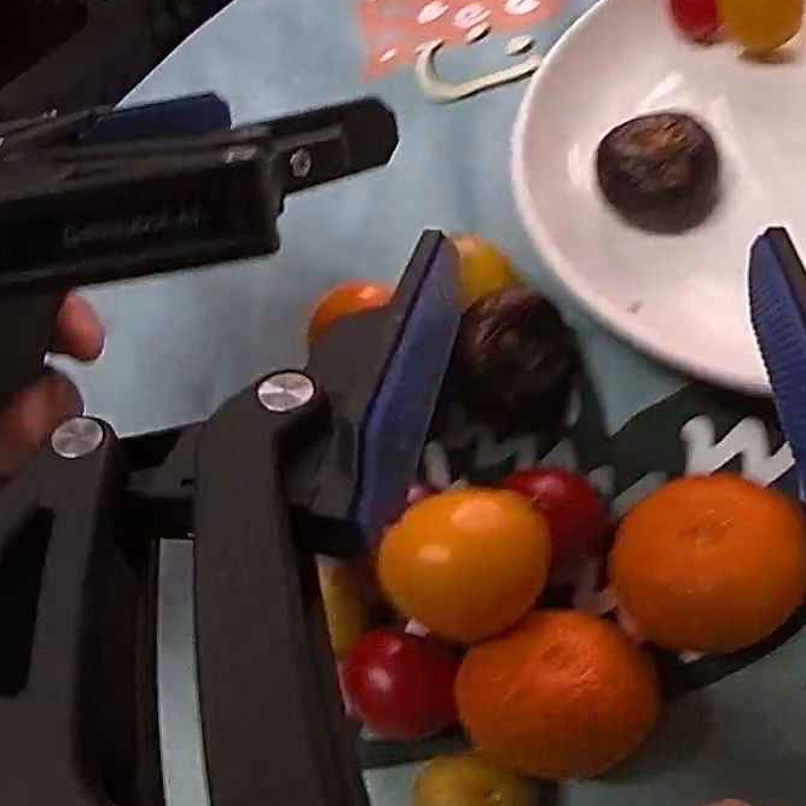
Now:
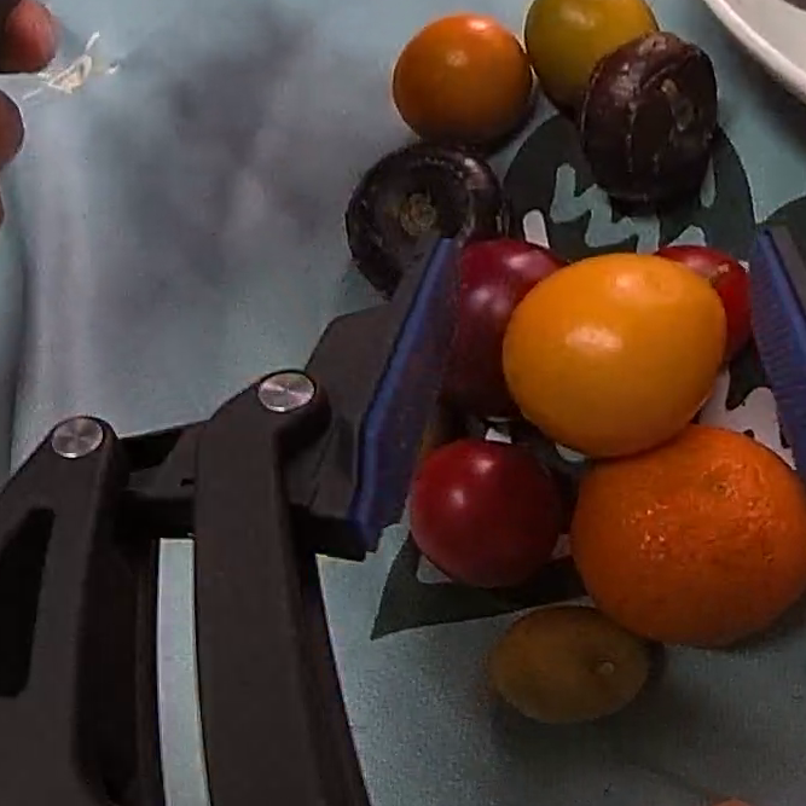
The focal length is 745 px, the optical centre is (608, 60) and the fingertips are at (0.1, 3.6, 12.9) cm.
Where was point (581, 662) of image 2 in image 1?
[474, 794]
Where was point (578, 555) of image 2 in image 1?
[463, 714]
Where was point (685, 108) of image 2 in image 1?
[533, 350]
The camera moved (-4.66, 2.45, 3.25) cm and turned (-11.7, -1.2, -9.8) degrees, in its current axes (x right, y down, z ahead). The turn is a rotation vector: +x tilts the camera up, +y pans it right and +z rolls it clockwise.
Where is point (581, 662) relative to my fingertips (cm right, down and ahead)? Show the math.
Match in image 1: (474, 794)
Lens distortion: too large to triangulate
Estimated depth ≈ 9.7 cm
Right of the camera ≈ -0.5 cm
Down from the camera ≈ 10.4 cm
From the fingertips = (right, down, depth) - fingertips = (-0.5, 10.4, 9.7) - (0.1, 3.6, 12.9) = (-0.6, 6.8, -3.2) cm
Between the fingers? no
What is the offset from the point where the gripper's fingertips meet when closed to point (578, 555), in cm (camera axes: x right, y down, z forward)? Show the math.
Match in image 1: (463, 714)
Lens distortion: too large to triangulate
Estimated depth ≈ 11.0 cm
Right of the camera ≈ -0.5 cm
Down from the camera ≈ 8.7 cm
From the fingertips = (right, down, depth) - fingertips = (-0.5, 8.7, 11.0) - (0.1, 3.6, 12.9) = (-0.6, 5.1, -1.9) cm
Between the fingers? no
